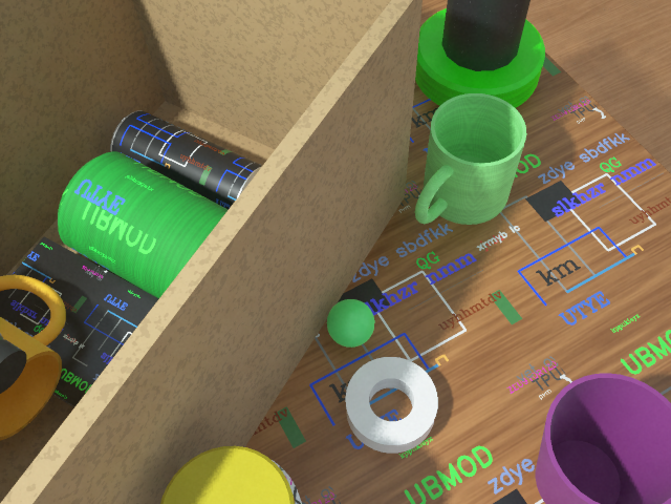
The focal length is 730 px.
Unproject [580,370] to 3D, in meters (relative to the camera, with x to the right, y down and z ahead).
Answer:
(0.183, 0.088, 0.546)

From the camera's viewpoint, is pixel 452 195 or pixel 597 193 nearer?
pixel 452 195

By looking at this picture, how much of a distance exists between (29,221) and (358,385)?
0.300 meters

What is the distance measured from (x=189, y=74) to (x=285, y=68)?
4.65 inches

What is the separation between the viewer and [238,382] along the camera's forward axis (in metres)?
0.450

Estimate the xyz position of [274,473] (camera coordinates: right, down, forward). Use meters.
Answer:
(-0.032, 0.114, 0.377)

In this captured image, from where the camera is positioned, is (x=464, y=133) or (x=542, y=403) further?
(x=464, y=133)

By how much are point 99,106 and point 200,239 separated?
18.9cm

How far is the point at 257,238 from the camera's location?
380mm

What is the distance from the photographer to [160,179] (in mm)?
539

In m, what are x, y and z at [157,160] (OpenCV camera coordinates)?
(-0.145, -0.075, 0.597)

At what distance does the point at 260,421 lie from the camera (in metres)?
0.530

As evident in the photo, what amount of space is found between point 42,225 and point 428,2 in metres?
0.440

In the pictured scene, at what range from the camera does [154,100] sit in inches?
26.69

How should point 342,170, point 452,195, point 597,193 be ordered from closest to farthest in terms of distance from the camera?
1. point 342,170
2. point 452,195
3. point 597,193

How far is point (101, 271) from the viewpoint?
54.8 cm

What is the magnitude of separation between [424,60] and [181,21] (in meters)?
0.221

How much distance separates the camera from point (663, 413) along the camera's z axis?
1.453ft

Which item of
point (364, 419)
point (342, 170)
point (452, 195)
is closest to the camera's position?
point (342, 170)

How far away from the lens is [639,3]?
174.1cm

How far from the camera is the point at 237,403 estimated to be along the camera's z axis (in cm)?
46.6

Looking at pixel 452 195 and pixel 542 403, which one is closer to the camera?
pixel 542 403

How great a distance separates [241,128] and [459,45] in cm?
20.7
